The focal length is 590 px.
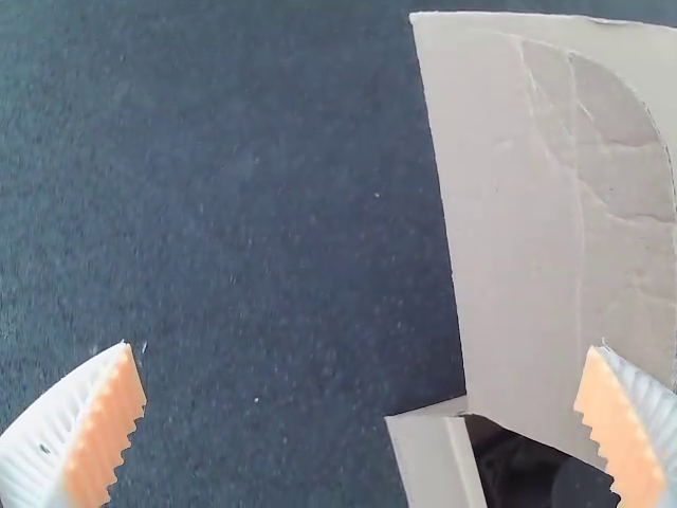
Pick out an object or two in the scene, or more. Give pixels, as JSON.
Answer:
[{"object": "lid", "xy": [550, 213]}]

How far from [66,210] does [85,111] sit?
0.057 m

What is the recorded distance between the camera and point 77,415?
0.096m

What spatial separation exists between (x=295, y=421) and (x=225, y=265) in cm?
7.9

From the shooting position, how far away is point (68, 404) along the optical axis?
0.323 ft

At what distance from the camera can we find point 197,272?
0.262m

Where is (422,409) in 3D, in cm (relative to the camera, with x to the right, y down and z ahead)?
(2.7, 6.7, 26.2)

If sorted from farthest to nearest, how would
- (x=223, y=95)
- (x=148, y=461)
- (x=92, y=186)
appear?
(x=223, y=95) → (x=92, y=186) → (x=148, y=461)

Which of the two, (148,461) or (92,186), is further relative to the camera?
(92,186)

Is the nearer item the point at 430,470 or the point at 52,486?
the point at 52,486

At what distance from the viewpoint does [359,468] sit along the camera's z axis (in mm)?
253

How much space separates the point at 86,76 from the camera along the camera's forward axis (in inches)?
10.88

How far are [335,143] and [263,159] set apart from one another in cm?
3.8

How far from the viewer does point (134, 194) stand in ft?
0.872

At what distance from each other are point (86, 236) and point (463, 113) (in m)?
0.186

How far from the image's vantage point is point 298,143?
29.0 cm

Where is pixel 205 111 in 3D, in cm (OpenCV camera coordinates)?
(-8.3, -7.9, 28.5)

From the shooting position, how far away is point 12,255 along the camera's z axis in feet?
0.798
